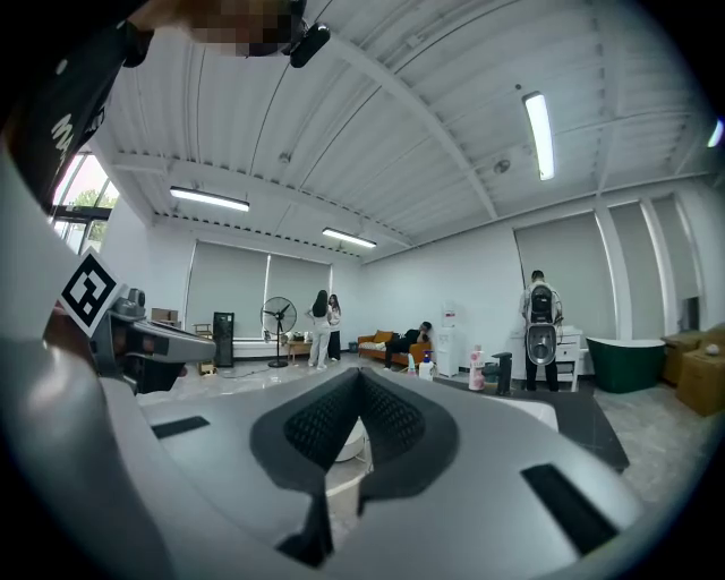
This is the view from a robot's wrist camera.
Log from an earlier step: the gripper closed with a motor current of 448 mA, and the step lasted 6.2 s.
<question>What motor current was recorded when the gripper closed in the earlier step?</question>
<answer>The recorded motor current was 448 mA.</answer>
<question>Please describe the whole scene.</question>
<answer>A fisheye camera looks out over a gripper with black, textured jaws into a white room with a ribbed ceiling and strip lights. Two people stand together near a large fan, another reclines on an orange sofa, and a fourth stands on the right wearing a device on the back. Bottles stand on a dark surface in front, with a tub and cardboard boxes at the right.</answer>
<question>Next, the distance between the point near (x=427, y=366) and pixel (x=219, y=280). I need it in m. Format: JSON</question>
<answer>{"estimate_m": 4.16}</answer>
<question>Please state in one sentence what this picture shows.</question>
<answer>The picture is a wide-angle view past a grey and black gripper into a bright white room containing several people and assorted furnishings.</answer>
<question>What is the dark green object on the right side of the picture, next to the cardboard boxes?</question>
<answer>It is a bathtub.</answer>
